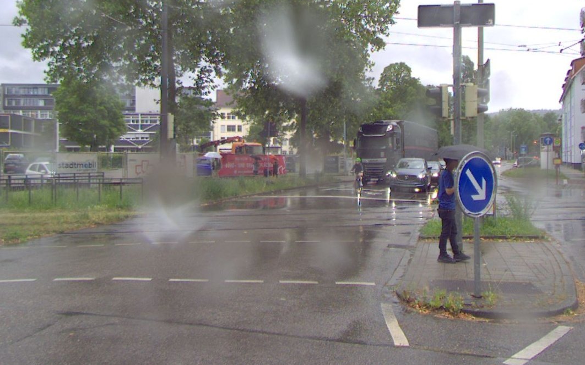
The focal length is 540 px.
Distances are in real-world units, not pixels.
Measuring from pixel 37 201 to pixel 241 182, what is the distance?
1051 cm

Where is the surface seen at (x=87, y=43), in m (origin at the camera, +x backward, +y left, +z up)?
(-21.00, 8.09, 5.27)

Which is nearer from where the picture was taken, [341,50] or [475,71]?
[475,71]

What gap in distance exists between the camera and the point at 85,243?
14.5m

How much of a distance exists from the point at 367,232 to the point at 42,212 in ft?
36.7

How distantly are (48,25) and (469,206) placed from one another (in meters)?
19.2

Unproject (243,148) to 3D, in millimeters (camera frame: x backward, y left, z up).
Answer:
(-39654, 3586, 2453)

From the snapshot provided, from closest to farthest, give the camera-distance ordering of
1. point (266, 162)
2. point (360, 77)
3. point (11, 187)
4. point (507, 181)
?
point (507, 181) → point (11, 187) → point (360, 77) → point (266, 162)

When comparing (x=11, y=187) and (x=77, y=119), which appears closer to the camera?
(x=11, y=187)

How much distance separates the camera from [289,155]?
4237 cm

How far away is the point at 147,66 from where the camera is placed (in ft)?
90.7

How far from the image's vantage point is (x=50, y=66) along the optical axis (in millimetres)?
24637

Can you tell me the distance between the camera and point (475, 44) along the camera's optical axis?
11.6 metres

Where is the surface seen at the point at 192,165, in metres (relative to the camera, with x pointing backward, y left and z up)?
(-34.29, 6.34, 1.09)

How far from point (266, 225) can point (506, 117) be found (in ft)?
26.1

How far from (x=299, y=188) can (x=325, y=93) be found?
22.6ft

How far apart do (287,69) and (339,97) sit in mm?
6480

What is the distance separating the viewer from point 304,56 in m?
33.8

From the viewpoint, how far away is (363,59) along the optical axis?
115 ft

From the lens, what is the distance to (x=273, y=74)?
34304 mm

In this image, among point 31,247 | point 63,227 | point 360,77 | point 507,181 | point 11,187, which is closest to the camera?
point 507,181

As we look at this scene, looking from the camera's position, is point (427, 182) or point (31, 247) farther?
point (31, 247)

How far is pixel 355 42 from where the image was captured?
99.7 ft
